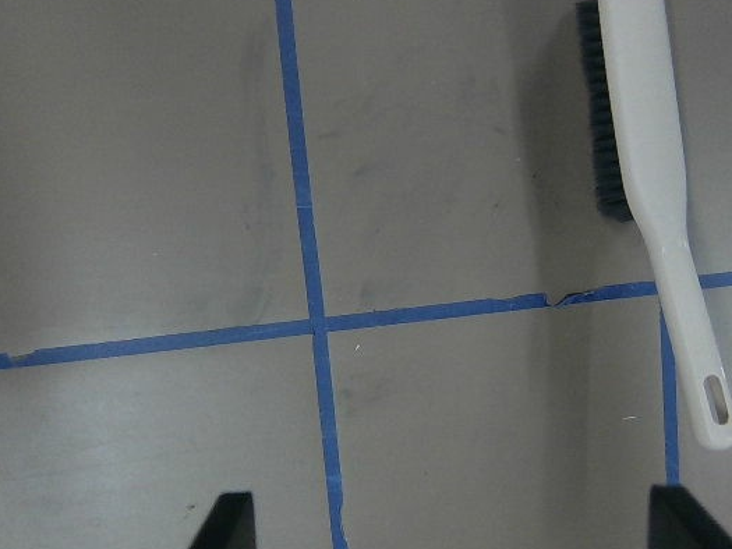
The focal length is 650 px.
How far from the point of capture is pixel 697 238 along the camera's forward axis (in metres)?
0.428

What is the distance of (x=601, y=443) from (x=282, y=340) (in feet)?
0.752

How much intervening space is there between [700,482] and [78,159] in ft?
1.529

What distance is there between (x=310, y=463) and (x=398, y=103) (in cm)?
23.8

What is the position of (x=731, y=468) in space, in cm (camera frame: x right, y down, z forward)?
(26.1, 13.9, 44.9)

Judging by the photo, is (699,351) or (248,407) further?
(248,407)

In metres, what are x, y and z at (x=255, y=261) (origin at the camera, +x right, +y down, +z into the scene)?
(-0.069, -0.008, 0.409)

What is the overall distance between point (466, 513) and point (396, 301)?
154mm

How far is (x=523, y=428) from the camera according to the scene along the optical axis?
0.434 metres

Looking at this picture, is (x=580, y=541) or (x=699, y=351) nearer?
(x=699, y=351)

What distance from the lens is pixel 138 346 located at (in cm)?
41.0

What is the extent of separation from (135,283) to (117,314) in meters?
0.022

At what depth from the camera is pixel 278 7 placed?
39.3 centimetres

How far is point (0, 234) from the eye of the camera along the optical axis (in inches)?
15.61

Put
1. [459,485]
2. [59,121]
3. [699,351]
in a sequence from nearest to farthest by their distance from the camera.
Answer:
[699,351] < [59,121] < [459,485]

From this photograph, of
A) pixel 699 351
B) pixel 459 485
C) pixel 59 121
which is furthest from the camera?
pixel 459 485

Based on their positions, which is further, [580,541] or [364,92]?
[580,541]

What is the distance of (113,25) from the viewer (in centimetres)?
38.8

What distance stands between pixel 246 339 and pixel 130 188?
0.115 meters

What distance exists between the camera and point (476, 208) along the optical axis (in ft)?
1.362

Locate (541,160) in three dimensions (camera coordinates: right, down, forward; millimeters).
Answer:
(114, -74, 415)

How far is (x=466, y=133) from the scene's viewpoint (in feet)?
1.343

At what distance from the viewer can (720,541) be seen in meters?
0.116
